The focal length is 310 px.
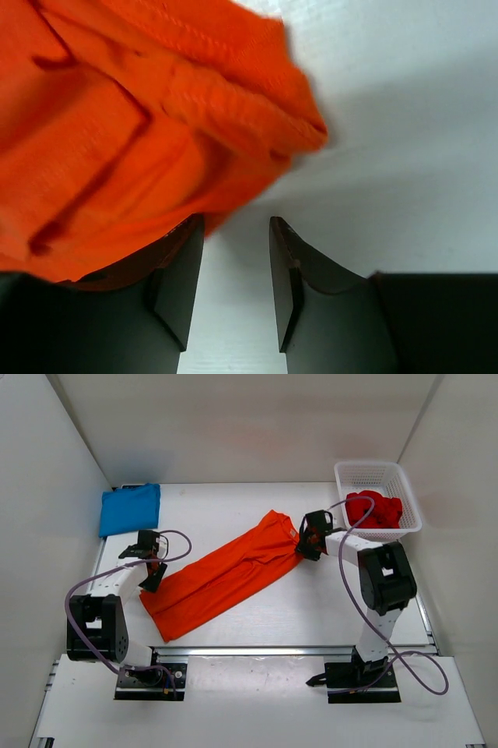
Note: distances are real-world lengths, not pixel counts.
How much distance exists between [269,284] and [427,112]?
0.363ft

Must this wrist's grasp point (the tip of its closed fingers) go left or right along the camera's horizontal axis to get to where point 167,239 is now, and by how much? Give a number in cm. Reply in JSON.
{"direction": "left", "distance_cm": 2.3}

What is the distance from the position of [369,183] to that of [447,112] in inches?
1.51

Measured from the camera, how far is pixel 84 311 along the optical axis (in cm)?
4.6

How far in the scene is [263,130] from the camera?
0.121 meters

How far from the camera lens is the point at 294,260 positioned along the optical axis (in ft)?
0.300

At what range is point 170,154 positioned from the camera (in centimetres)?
14.1

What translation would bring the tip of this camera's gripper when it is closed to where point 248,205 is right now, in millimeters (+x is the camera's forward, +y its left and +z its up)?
(1, -6, 10)

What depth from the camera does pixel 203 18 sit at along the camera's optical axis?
11.5 cm

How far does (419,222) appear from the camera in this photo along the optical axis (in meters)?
0.129

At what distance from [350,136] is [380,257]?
0.059 meters

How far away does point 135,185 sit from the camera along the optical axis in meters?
0.149

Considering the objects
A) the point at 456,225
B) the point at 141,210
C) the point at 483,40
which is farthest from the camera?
the point at 141,210

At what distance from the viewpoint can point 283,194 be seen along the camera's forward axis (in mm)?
142

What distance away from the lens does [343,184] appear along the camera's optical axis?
13.2 cm

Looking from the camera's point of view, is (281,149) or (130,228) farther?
(130,228)

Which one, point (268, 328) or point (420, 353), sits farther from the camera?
point (268, 328)

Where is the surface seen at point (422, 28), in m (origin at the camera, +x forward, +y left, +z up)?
(0.104, -0.060, 0.056)

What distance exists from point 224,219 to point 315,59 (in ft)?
0.275

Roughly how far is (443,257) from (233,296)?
0.357 feet

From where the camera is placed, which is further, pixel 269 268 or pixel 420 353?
pixel 269 268

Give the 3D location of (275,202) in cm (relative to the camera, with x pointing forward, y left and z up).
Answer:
(14.5, -1.3, -0.5)

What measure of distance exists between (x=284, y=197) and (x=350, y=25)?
7.4 cm

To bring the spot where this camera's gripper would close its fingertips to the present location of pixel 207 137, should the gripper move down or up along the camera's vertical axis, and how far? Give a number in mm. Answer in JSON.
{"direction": "up", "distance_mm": 40}

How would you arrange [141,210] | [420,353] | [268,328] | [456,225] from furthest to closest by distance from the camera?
[268,328]
[141,210]
[456,225]
[420,353]

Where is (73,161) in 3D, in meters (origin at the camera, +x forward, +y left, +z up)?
(0.144, 0.084, 0.014)

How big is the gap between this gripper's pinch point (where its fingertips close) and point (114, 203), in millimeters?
64
